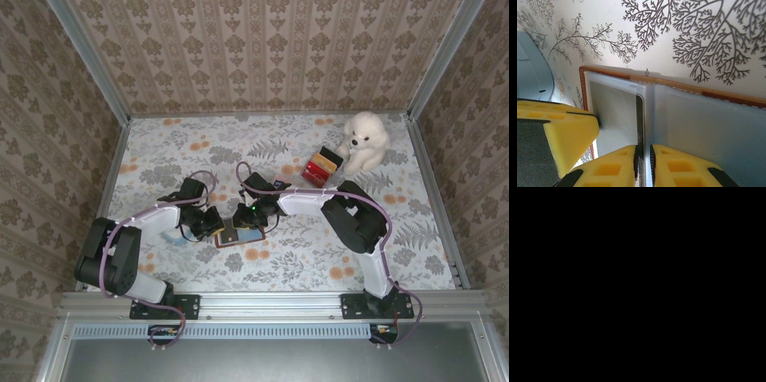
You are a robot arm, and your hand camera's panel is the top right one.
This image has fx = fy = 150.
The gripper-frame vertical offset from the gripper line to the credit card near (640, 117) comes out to 20 mm up.
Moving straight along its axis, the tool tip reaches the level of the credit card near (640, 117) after 8 mm.
